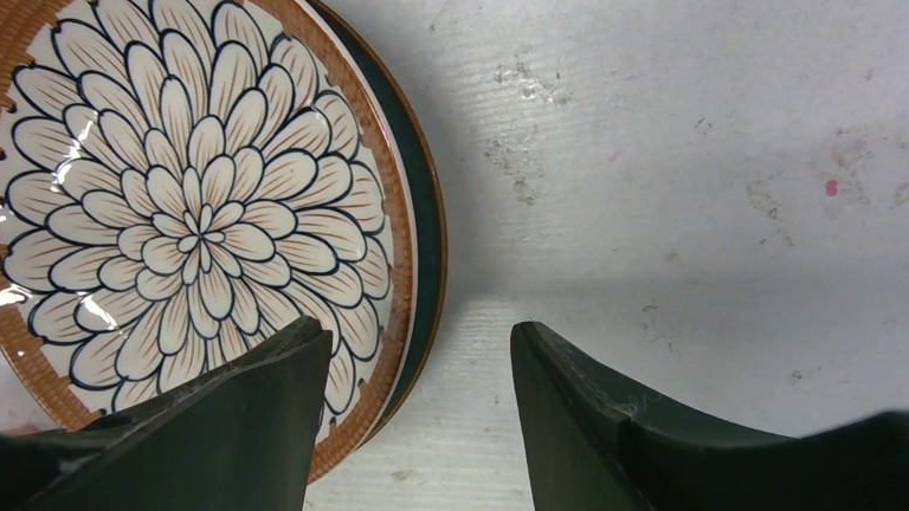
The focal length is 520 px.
The lateral offset of the plate at (179, 176) from the gripper fingertips is 4 inches left.
Along the gripper's pointing direction, the plate at (179, 176) lies ahead of the fingertips by 3 inches.
